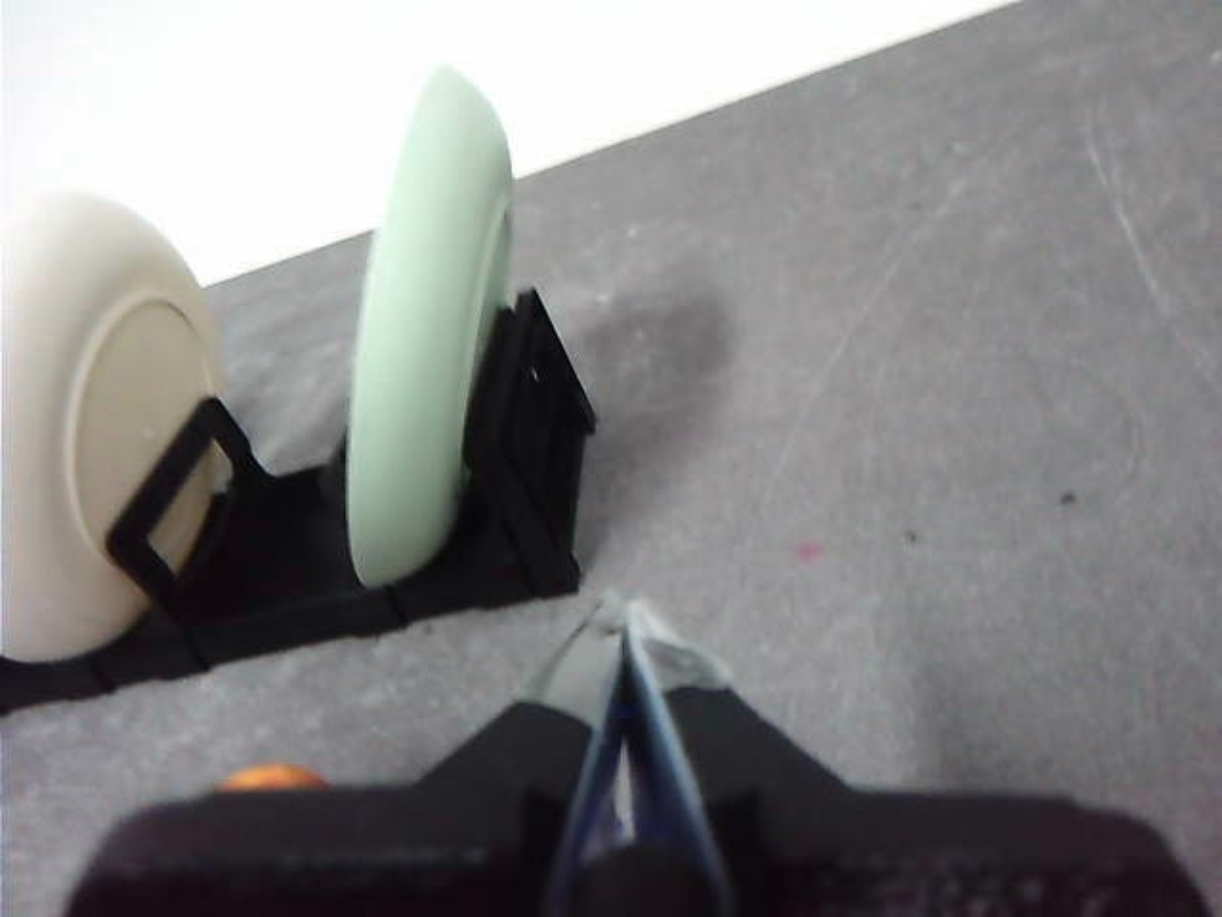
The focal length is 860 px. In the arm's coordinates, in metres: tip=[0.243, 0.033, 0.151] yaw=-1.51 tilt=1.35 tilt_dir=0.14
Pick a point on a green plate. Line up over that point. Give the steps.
Green plate: at (430, 327)
Where the gripper would land: below the picture
Offset right in the picture ≈ -0.062 m
Offset up in the picture ≈ 0.138 m
Picture right, in the arm's axes = (cos(yaw), sin(yaw)) = (cos(-1.51), sin(-1.51)) = (0.061, -0.998)
Picture up, in the arm's axes = (-sin(yaw), cos(yaw)) = (0.998, 0.061)
Move = offset right × picture right + offset up × picture up = -0.062 × (0.061, -0.998) + 0.138 × (0.998, 0.061) = (0.134, 0.070) m
New position = tip + move = (0.243, 0.033) + (0.134, 0.070) = (0.377, 0.103) m
Distance to move = √(0.134² + 0.070²) = 0.151 m
Lined up before the move (within 0.02 m)? 0.151 ≥ 0.02, so no
